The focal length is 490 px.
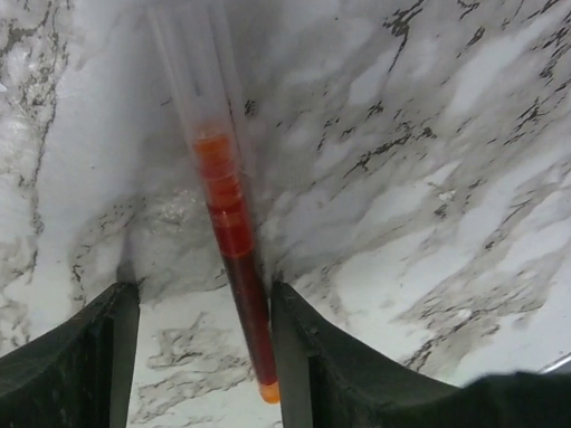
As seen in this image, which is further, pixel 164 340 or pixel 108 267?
pixel 164 340

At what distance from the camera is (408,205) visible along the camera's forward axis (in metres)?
0.137

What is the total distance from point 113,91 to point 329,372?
2.96 inches

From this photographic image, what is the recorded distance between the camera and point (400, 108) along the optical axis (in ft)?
0.388

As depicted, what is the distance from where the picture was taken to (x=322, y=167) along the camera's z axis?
0.411ft

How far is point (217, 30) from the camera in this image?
0.101 meters

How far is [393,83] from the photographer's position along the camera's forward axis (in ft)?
0.374

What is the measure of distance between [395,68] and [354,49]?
1.1 centimetres

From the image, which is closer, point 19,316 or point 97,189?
point 97,189

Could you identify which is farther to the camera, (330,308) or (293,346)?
(330,308)

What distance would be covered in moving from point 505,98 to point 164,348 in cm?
12.6

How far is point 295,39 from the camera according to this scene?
0.105m

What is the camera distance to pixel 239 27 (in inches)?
4.00

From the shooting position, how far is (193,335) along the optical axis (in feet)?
0.530

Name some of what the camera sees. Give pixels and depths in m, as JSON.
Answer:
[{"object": "pen", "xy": [224, 199], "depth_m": 0.125}]

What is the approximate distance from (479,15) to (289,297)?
0.248ft

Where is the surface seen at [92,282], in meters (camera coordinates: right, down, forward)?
(-0.059, 0.021, 0.141)

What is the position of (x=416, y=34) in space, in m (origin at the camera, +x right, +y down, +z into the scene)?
(0.027, -0.038, 0.108)
